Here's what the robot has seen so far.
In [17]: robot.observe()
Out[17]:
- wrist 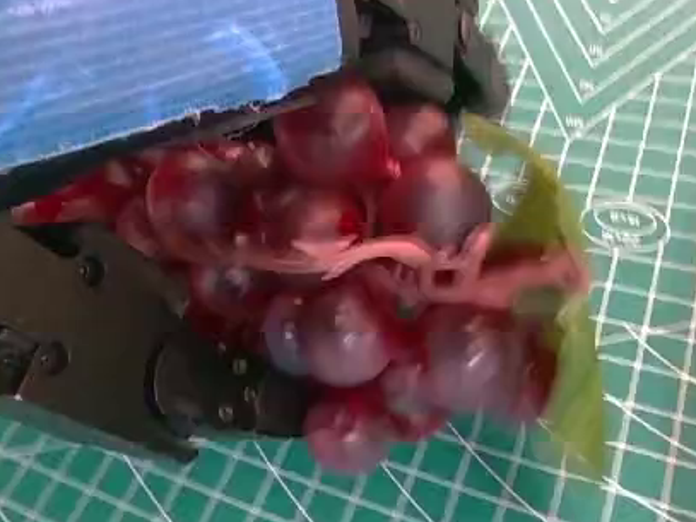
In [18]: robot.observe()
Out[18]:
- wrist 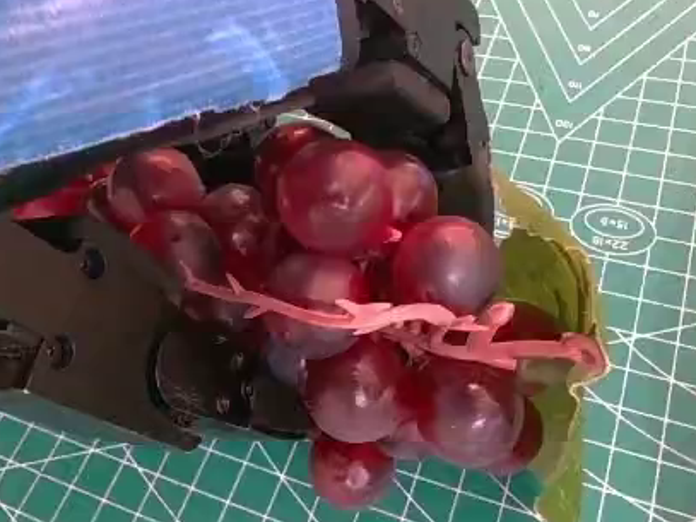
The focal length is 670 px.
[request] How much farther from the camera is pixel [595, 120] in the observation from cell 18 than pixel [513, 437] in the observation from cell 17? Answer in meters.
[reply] 0.058
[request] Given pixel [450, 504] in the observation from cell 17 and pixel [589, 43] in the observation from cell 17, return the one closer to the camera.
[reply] pixel [450, 504] in the observation from cell 17
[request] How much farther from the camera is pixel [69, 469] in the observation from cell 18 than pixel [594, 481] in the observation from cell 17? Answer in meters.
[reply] 0.024
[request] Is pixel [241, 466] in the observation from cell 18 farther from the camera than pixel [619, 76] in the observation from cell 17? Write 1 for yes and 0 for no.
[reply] 0
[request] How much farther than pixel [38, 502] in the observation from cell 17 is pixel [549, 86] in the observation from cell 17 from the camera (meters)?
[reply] 0.060
